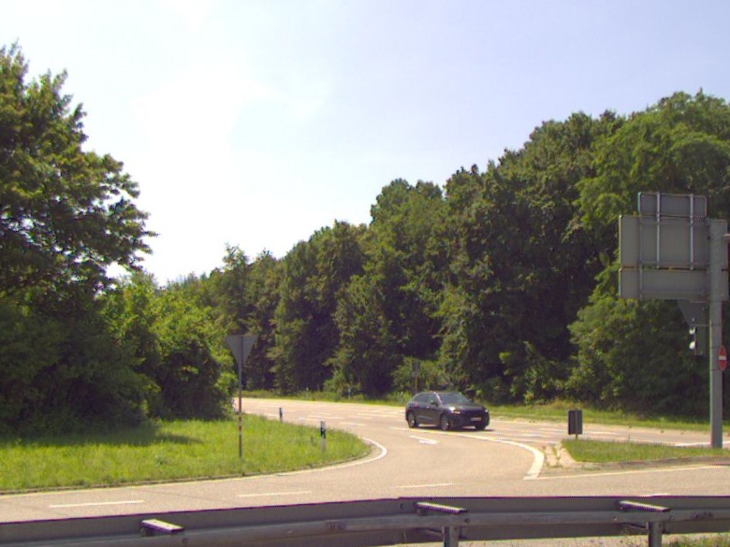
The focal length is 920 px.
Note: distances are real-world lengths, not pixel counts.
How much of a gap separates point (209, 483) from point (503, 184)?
55.1 m

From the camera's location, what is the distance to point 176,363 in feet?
118

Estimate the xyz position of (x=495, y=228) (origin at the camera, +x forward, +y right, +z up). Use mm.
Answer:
(67121, 9237, 2951)

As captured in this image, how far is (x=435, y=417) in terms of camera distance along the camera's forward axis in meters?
40.5

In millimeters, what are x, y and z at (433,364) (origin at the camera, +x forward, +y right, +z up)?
(77227, 5681, -7358)

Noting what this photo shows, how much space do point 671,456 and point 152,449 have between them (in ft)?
38.0

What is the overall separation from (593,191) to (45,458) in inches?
1686

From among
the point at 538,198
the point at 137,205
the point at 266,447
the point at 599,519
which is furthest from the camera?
the point at 538,198

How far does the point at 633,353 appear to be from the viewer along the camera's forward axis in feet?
180

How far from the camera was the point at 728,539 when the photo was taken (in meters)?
7.78

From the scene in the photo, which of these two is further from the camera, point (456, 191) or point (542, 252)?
point (456, 191)

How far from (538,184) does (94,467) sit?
177ft

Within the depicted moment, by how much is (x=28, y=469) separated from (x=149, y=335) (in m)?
17.2

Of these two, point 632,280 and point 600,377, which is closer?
point 632,280

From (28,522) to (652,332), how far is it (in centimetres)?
4877

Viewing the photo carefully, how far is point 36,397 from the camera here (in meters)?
23.7

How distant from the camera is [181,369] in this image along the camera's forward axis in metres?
35.2

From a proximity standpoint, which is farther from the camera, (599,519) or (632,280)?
(632,280)

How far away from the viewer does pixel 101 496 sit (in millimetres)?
12849

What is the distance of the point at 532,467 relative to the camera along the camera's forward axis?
17974 millimetres

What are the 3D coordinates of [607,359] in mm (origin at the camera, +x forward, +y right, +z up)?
(57324, 14862, -5162)

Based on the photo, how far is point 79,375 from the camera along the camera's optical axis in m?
25.2

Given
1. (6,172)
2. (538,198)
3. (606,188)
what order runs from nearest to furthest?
(6,172) → (606,188) → (538,198)
